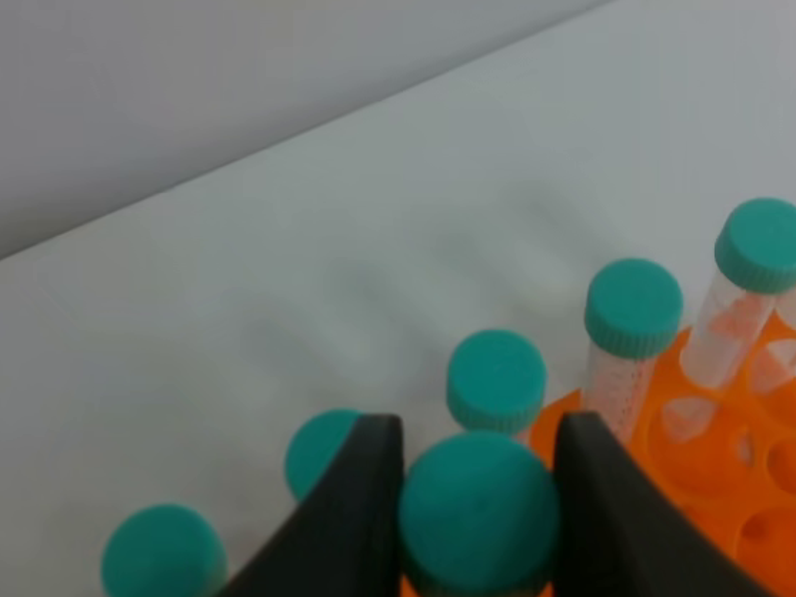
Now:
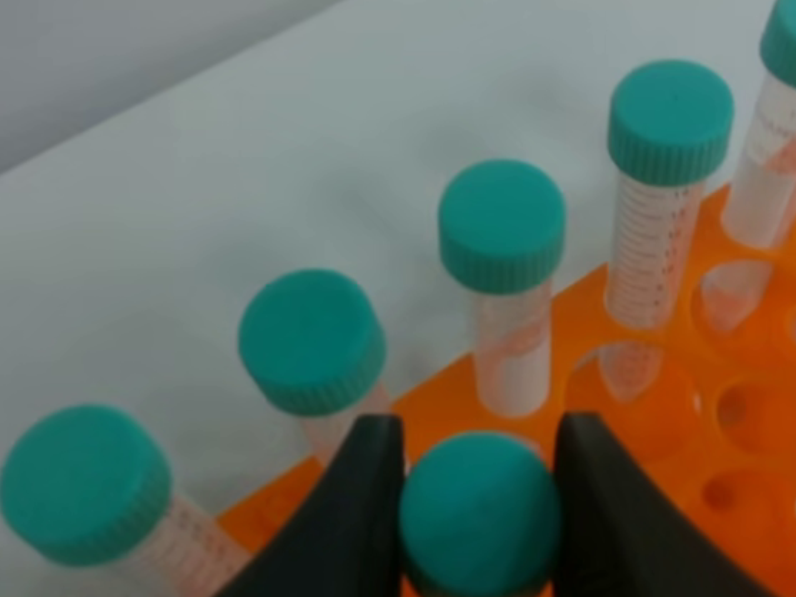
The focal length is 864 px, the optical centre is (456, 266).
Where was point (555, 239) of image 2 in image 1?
[535, 402]
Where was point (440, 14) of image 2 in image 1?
[462, 115]
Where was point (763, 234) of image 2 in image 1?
[713, 378]
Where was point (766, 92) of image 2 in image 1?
[718, 281]
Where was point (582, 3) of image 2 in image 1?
[589, 118]
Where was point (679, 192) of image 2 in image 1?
[637, 360]
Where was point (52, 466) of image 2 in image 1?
[138, 550]
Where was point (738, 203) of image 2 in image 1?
[693, 351]
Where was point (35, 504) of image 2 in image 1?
[124, 580]
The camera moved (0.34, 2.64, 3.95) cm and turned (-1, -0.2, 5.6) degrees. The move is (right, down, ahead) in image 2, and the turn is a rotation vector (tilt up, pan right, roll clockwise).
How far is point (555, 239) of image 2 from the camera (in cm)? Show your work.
Same point in image 1: (535, 402)
Lens distortion: small
With the camera's turn undone = (535, 402) rotated by (1, 0.2, -5.6) degrees = (550, 378)
Disparity in y = 378 - 239 = 139 px
Pixels from centre = 378 - 266 = 112 px
Depth = (focal length × move down - pixels from centre × move ahead) / disparity = (864 × 2.64 - 112 × 3.95) / 139 = (2280.96 - 442.4) / 139 = 1838.56 / 139 = 13.2 cm
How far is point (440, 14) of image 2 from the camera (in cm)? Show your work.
Same point in image 1: (462, 115)
Lens distortion: small
With the camera's turn undone = (462, 115) rotated by (1, 0.2, -5.6) degrees = (449, 99)
Disparity in y = 99 - 14 = 85 px
Pixels from centre = 99 - 266 = -167 px
Depth = (focal length × move down - pixels from centre × move ahead) / disparity = (864 × 2.64 - (-167) × 3.95) / 85 = (2280.96 - (-659.65)) / 85 = 2940.61 / 85 = 34.6 cm
